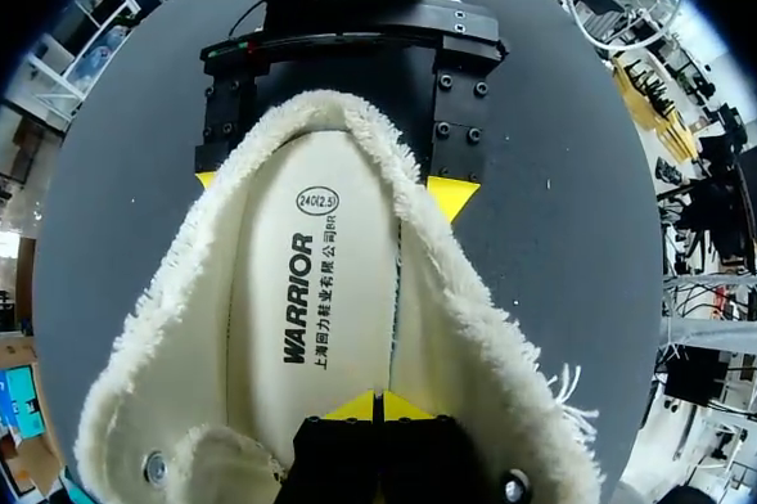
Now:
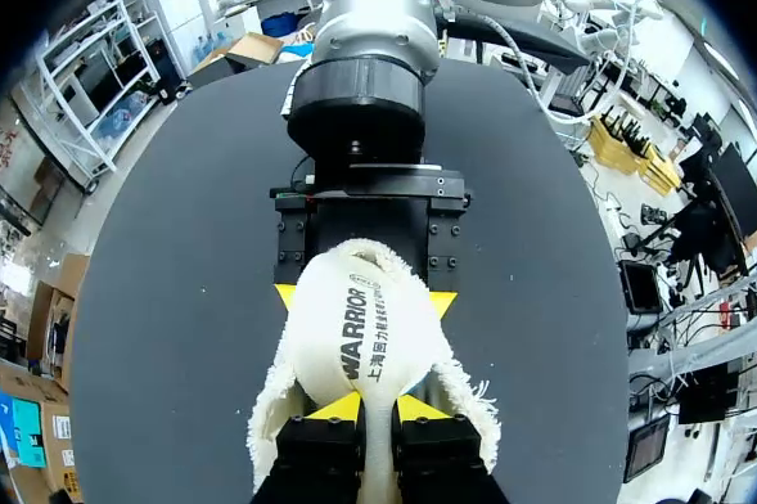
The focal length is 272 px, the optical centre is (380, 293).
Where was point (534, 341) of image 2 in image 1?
[573, 282]
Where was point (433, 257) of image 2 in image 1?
[443, 124]
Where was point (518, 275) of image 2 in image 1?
[558, 186]
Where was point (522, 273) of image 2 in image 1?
[563, 184]
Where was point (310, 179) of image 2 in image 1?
[254, 29]
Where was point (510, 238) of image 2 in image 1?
[548, 137]
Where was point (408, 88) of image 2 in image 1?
out of view
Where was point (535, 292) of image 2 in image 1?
[578, 214]
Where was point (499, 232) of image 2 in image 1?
[533, 125]
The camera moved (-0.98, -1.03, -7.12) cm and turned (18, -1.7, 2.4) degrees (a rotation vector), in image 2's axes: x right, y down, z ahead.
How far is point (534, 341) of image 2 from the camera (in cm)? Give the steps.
In image 1: (573, 282)
Lens distortion: too large to triangulate
Depth: about 18.9 cm
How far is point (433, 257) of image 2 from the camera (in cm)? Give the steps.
In image 1: (443, 124)
Lens distortion: too large to triangulate
Depth: about 16.7 cm
